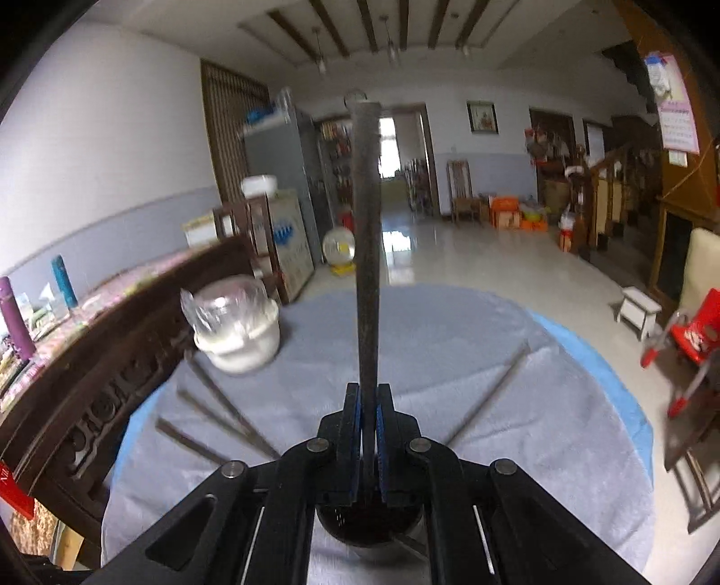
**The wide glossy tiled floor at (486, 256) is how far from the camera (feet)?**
8.6 feet

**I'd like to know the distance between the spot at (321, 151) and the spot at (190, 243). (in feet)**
7.8 feet

